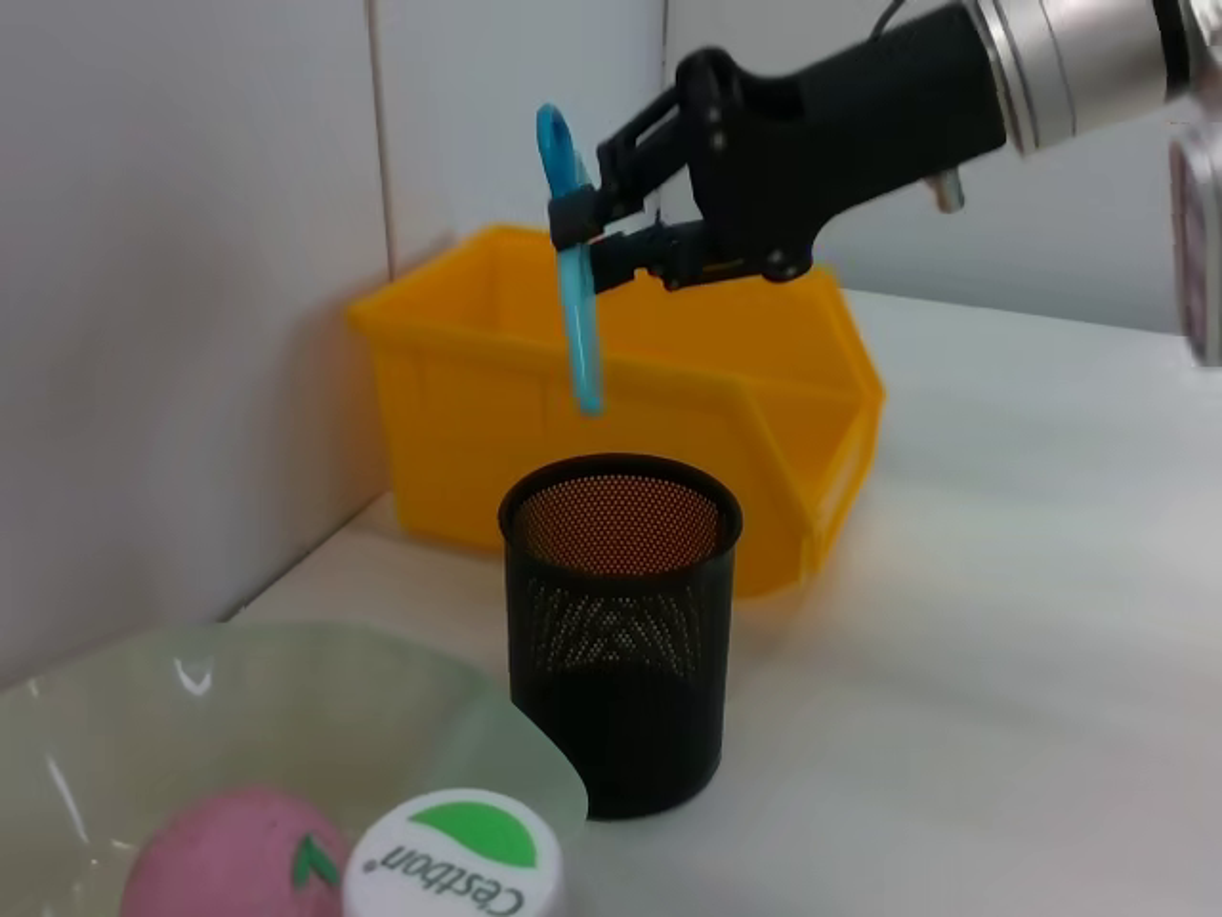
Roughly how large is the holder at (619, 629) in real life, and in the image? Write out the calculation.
True size ≈ 12.9 cm
Edge pixels: (620, 453), (620, 818)
Apparent size = 818 − 453 = 365 px
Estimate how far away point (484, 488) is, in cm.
53.7
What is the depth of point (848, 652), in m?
0.493
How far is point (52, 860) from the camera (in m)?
0.373
